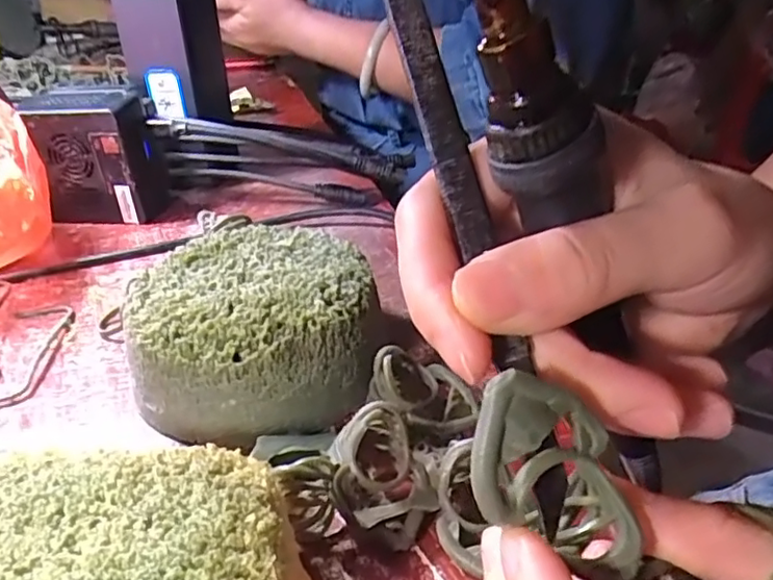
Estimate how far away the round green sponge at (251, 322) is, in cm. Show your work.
Edge pixels: (122, 332), (381, 332)
Actual size ≈ 10.9 cm
Size in pixels = 381 - 122 = 259 px
Focal length ≈ 630 px
Distance from the camera = focal length × actual size / size in pixels = 630 × 10.9 / 259 = 26.5 cm
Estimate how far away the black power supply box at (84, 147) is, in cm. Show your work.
Edge pixels: (16, 103), (164, 210)
Actual size ≈ 11.9 cm
Size in pixels = √((164 - 16)² + (210 - 103)²) = 183 px
Distance from the camera = focal length × actual size / size in pixels = 630 × 11.9 / 183 = 41.0 cm
